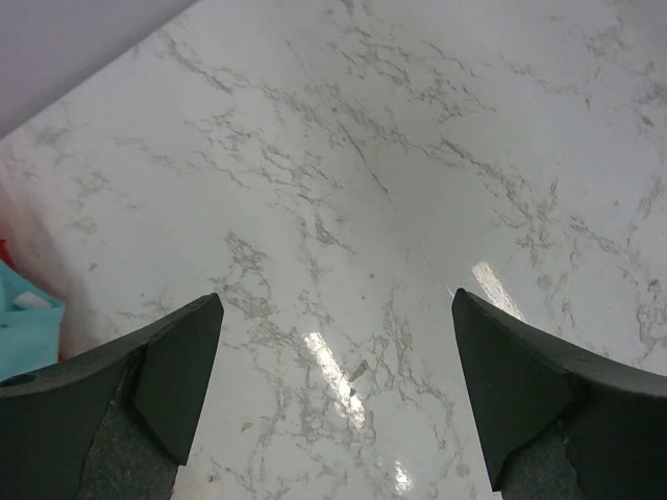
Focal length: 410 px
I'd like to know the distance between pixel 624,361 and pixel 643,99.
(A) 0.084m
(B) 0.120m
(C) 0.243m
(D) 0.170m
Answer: (C)
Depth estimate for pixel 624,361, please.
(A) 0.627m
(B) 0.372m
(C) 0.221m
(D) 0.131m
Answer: (B)
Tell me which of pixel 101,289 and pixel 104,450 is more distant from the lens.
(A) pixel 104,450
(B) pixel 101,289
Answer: (B)
